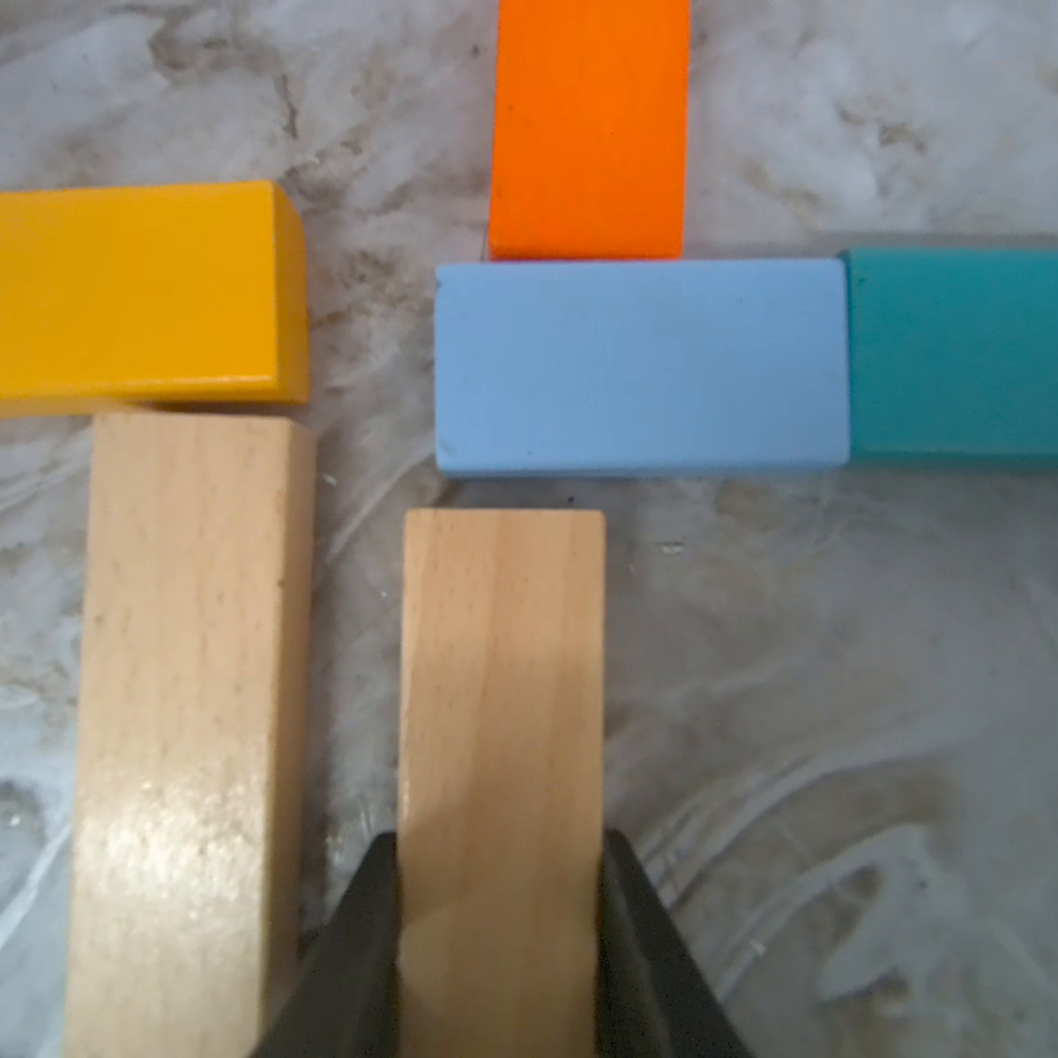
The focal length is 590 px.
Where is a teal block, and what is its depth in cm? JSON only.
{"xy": [1020, 358], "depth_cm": 8.6}
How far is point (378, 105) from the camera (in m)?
0.10
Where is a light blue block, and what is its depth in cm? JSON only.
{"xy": [609, 368], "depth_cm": 8.5}
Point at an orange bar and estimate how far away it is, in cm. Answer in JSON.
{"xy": [592, 75], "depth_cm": 8.8}
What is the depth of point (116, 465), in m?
0.09
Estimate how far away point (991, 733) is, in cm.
9.8
